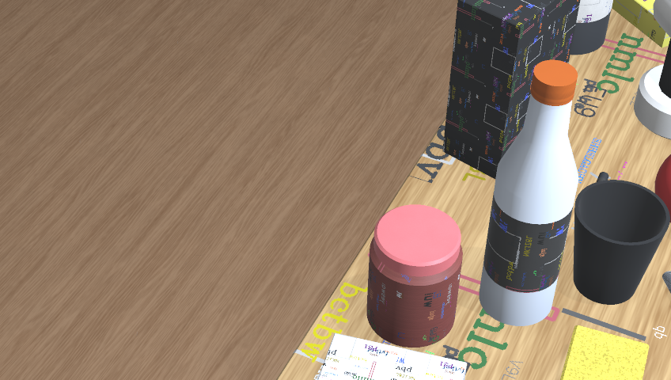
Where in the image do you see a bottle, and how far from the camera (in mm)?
(532, 204), 840 mm

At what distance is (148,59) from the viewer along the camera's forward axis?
250.7 centimetres

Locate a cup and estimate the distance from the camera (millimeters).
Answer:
(619, 220), 957 millimeters

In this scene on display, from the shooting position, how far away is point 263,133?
2333 mm

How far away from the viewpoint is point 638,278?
0.929m

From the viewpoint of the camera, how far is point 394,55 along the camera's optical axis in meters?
2.532

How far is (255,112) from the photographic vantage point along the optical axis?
238.0 centimetres

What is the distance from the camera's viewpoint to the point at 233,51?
8.315ft

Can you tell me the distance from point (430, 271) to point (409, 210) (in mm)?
57

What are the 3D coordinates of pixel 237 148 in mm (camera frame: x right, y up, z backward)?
(-194, 82, -2298)

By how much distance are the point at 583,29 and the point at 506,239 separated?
1.259 feet

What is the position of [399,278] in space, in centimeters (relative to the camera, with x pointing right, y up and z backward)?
(4.7, -6.5, -85.9)

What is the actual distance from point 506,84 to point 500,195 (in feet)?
0.522

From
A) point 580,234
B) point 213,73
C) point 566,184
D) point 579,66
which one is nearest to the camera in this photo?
point 566,184

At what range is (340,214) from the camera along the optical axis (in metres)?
2.164

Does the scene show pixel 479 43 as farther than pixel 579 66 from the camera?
No

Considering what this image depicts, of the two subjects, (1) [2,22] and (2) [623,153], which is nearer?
(2) [623,153]

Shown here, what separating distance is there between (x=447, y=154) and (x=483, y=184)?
1.97 inches

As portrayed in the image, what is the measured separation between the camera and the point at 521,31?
3.101ft
